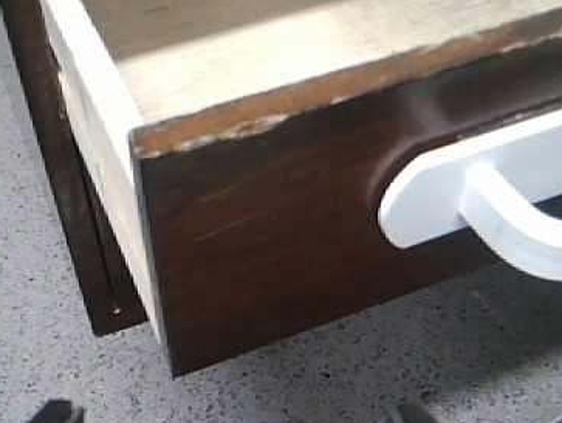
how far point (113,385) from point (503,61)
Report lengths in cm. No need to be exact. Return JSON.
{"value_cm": 22}

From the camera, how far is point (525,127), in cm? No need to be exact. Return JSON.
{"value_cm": 19}

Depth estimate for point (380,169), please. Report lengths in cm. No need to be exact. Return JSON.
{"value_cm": 18}

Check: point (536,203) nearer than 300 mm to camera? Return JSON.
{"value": true}

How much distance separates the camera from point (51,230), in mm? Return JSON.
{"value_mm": 398}

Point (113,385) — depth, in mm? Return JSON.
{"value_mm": 329}

